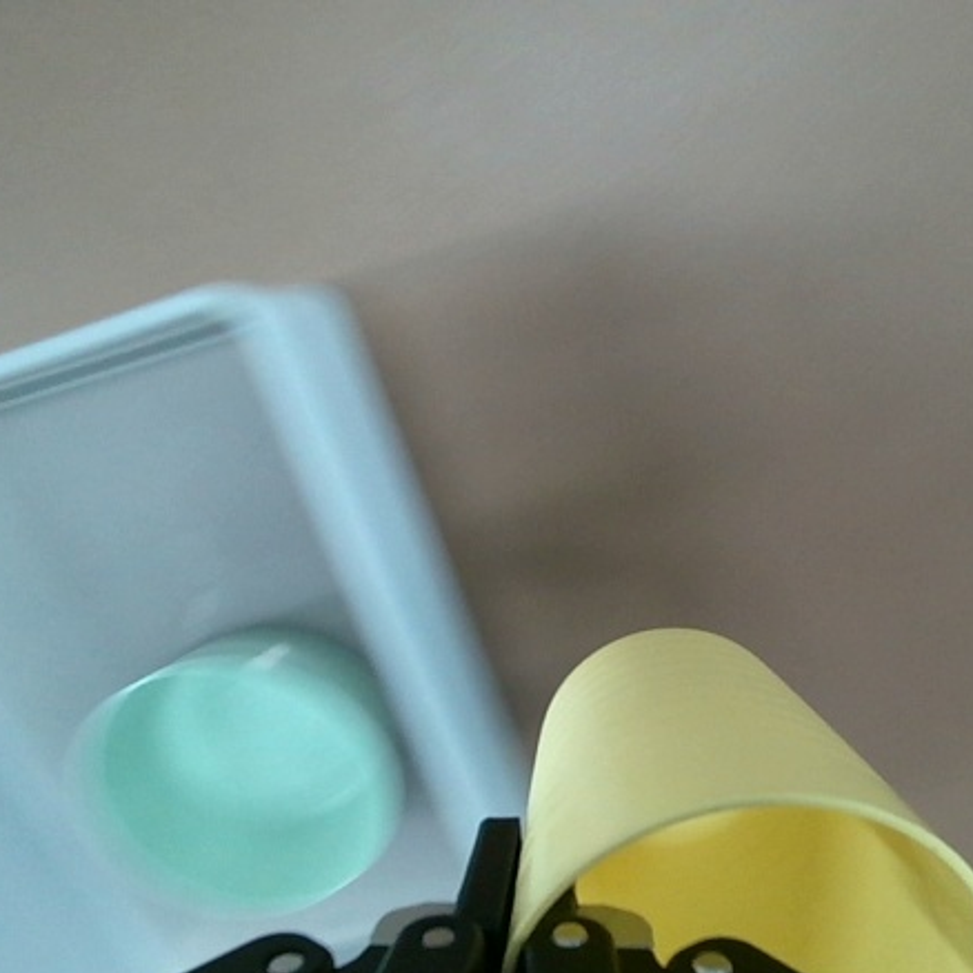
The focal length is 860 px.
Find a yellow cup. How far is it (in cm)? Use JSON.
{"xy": [698, 805], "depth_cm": 12.0}
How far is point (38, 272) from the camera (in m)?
0.308
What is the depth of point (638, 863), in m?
0.206
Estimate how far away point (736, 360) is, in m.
0.324
